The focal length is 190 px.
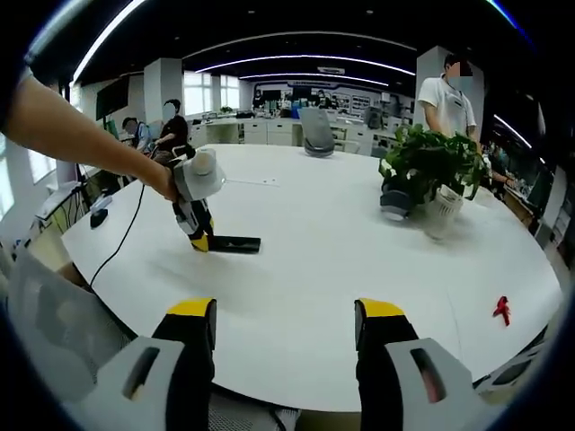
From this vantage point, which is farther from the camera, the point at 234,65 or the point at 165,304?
the point at 234,65

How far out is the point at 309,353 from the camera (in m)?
0.20

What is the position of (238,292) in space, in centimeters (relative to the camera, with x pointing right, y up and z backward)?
(-7.8, -12.5, -28.5)

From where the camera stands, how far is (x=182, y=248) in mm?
363

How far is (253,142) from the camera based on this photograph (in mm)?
2774

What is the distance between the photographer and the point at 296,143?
8.802ft

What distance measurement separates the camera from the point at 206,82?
4.03 m

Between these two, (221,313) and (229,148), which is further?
(229,148)

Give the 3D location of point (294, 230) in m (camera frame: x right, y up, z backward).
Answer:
(0.018, -0.033, -0.428)

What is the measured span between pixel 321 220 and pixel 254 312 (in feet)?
0.92

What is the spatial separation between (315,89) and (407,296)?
18.517 feet

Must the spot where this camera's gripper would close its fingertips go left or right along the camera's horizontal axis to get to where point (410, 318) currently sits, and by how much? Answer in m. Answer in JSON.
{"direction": "right", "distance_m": 0.192}

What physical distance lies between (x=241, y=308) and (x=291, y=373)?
125mm

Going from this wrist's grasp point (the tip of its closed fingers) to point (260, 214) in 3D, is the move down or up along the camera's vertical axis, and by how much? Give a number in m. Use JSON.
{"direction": "up", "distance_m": 0.059}

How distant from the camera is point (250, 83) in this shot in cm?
485.7

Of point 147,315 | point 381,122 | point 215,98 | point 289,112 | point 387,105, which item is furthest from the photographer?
point 215,98

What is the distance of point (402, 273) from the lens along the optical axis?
311 mm

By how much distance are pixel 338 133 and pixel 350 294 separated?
8.320 ft

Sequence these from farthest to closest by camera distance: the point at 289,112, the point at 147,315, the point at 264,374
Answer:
the point at 289,112 > the point at 147,315 > the point at 264,374

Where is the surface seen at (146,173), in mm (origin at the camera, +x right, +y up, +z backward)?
(-220, 66, -235)

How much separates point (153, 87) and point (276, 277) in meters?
4.78

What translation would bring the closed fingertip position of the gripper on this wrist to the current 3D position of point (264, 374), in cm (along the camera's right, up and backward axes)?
(-3.8, -14.3, -4.5)

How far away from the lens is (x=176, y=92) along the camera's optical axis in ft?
10.60

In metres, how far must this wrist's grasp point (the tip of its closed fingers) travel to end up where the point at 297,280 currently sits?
0.19

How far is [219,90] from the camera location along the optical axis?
4.51m

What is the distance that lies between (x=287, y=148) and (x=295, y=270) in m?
0.90

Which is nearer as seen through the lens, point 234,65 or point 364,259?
point 364,259
